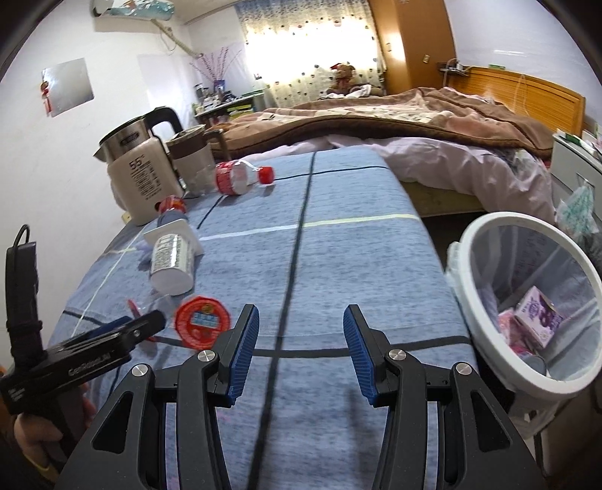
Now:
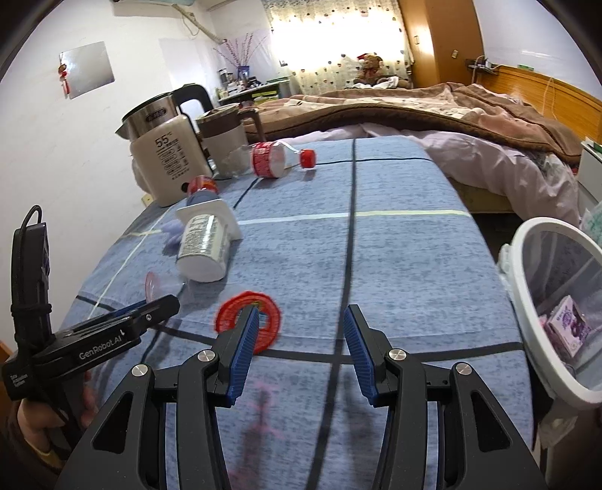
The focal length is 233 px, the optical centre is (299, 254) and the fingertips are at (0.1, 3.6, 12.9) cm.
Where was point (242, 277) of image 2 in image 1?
[203, 286]
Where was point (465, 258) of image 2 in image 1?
[406, 259]
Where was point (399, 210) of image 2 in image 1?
[345, 218]
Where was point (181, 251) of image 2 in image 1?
[153, 267]
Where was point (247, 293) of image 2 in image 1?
[198, 299]
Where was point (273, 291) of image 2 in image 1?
[227, 297]
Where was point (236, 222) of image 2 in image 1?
[197, 239]
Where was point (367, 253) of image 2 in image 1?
[310, 260]
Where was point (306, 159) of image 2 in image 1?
[264, 176]
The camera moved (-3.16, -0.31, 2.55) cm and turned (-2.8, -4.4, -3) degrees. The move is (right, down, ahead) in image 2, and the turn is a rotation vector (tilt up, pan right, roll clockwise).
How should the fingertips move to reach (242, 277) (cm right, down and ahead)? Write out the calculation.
In image 1: (203, 286)
Lens distortion: too large to triangulate
Estimated depth ≈ 21.0 cm
Right of the camera = (x − centre x) × depth ÷ focal length = (242 − 299) × 21.0 ÷ 233 = -5.1 cm
Down from the camera = (y − centre y) × depth ÷ focal length = (277 − 254) × 21.0 ÷ 233 = 2.1 cm
From the fingertips = (right, down, depth) − fingertips = (-5.1, 2.1, 21.0) − (0.1, 3.6, 12.9) = (-5.2, -1.5, 8.1) cm
Would closing now pinch that exact spot? no
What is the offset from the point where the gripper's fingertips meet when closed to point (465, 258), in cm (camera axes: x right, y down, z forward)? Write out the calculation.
In image 1: (406, 259)
Lens distortion: too large to triangulate
Estimated depth ≈ 16.3 cm
Right of the camera ≈ 14.4 cm
Down from the camera ≈ 0.4 cm
From the fingertips = (right, down, depth) − fingertips = (14.4, 0.4, 16.3) − (0.1, 3.6, 12.9) = (14.3, -3.2, 3.4) cm
Would closing now pinch that exact spot? no
